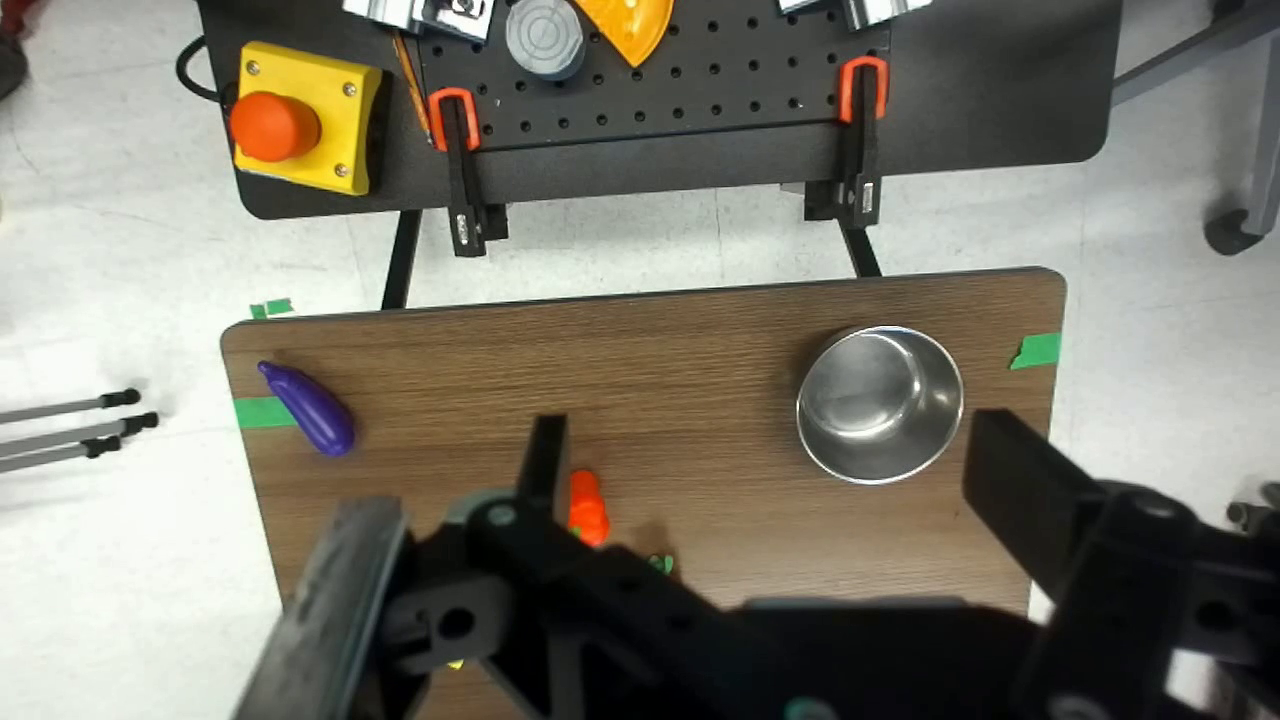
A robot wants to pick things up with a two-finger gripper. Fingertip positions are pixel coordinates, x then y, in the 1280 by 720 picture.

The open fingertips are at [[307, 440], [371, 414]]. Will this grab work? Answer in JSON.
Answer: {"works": true}

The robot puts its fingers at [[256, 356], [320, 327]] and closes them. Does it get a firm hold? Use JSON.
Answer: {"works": false, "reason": "slips"}

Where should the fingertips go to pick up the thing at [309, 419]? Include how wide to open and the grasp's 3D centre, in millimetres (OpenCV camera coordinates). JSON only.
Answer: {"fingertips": [[287, 418], [349, 381]], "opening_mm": 60, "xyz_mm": [-247, 28, 558]}

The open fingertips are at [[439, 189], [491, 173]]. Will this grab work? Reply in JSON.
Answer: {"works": true}

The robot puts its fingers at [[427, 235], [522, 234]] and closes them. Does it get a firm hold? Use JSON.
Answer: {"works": true}

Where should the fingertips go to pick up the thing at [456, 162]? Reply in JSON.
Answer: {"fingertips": [[439, 173], [493, 169]]}

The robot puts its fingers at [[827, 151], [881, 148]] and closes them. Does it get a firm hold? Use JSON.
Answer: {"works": true}

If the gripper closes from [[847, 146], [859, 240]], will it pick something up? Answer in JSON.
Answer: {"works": false, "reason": "slips"}

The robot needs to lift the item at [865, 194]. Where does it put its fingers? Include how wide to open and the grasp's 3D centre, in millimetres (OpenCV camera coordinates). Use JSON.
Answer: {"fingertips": [[827, 143], [883, 143]], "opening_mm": 38, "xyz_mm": [144, -149, 499]}

